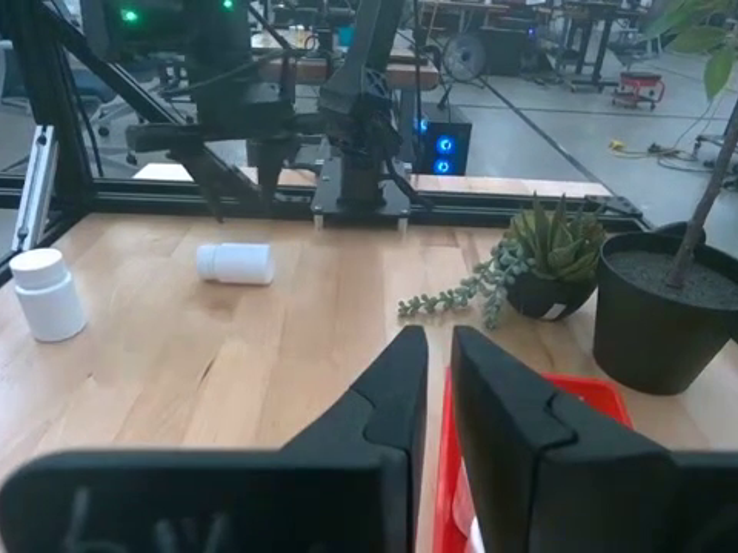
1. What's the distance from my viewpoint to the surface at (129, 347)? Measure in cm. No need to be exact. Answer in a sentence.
I'd say 43 cm.
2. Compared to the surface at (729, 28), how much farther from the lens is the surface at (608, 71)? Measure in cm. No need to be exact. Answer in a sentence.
It's 454 cm deeper.
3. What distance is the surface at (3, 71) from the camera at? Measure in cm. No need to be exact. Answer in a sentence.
That's 242 cm.
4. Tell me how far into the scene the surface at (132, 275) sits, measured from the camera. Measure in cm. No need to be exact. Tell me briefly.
Roughly 52 cm.
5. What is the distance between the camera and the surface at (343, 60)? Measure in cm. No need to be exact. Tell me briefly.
Roughly 56 cm.
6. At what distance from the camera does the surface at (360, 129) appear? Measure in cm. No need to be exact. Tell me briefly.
58 cm from the camera.
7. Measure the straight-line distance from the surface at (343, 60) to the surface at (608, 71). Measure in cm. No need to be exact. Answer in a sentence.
It's about 524 cm.
